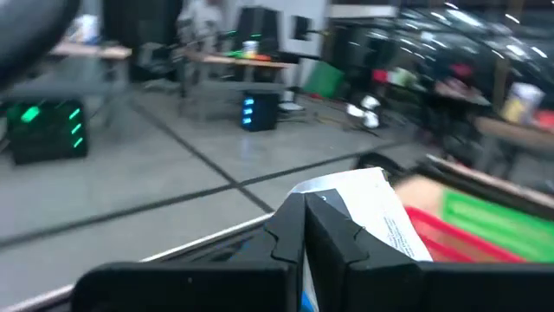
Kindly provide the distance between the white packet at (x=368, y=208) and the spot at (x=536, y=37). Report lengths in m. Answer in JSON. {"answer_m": 4.36}
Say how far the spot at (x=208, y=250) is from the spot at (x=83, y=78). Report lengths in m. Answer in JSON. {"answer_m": 2.86}
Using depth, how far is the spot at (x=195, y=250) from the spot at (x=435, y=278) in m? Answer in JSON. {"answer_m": 0.29}
